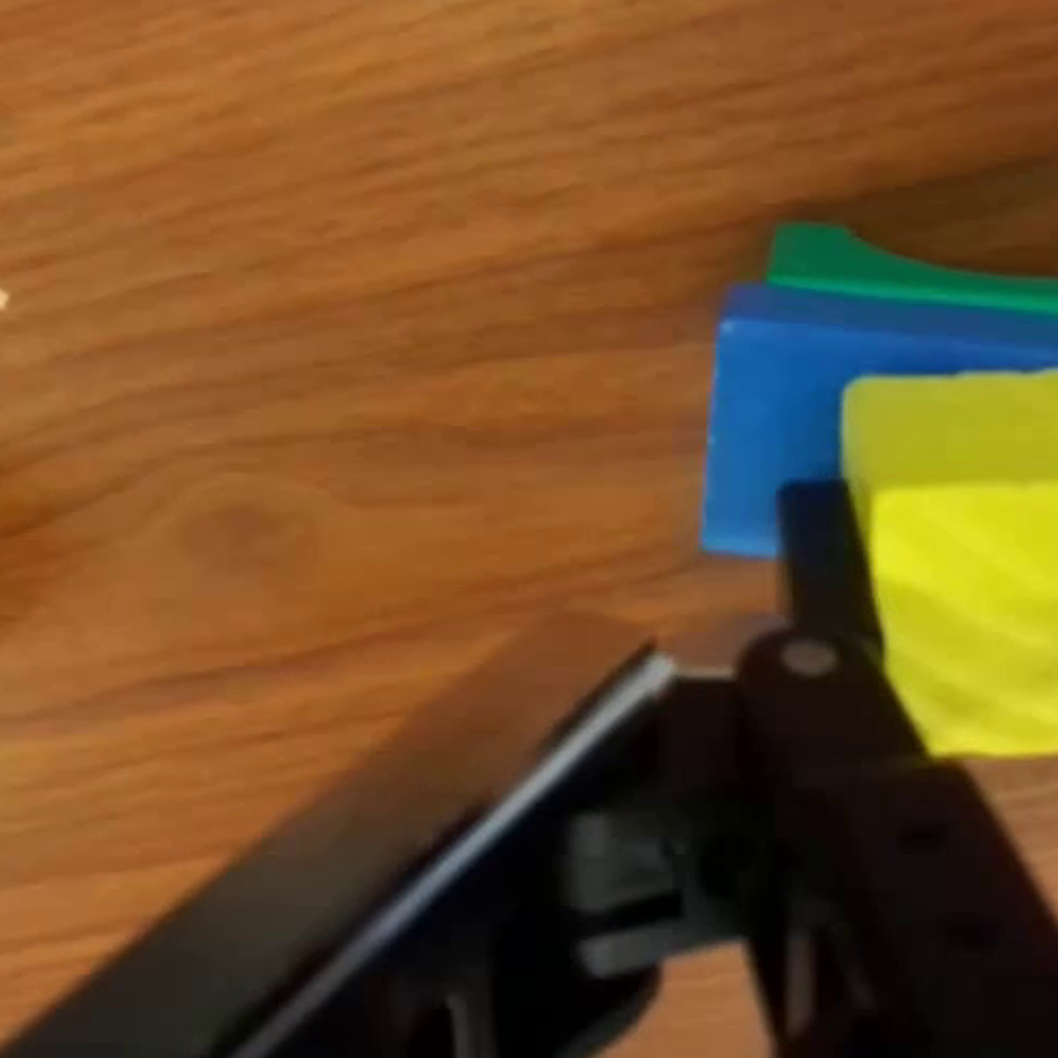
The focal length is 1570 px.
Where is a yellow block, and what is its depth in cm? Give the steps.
Location: (1022, 497)
Edges: (1012, 374), (1022, 755)
Apparent size = √((1022 − 1012)² + (755 − 374)²) = 381 px
Physical size ≈ 3.8 cm
Depth = focal length × physical size / apparent size = 1570 × 3.8 / 381 = 15.7 cm
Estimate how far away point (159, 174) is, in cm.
21.5
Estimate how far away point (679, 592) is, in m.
0.230
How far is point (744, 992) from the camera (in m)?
0.258
